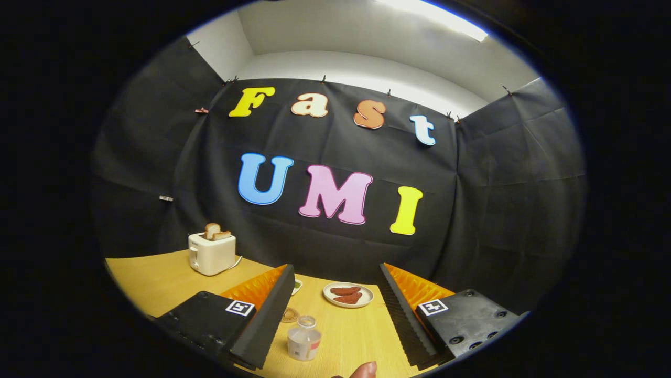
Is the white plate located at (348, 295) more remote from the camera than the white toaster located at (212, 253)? yes
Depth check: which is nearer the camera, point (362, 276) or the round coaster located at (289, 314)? The round coaster located at (289, 314) is nearer the lens.
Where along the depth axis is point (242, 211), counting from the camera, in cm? Roughly 84.8 cm from the viewpoint.
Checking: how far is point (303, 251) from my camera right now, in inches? About 32.6 in from the camera.
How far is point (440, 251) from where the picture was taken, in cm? Somewhere near 85.2 cm.
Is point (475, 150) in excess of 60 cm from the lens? yes
